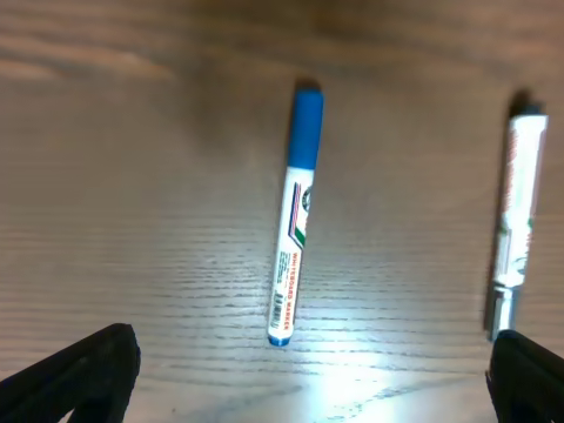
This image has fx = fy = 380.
the black-capped marker at [517, 223] L/R - right
the blue marker at [291, 223] distance along gripper axis - 10.8 centimeters
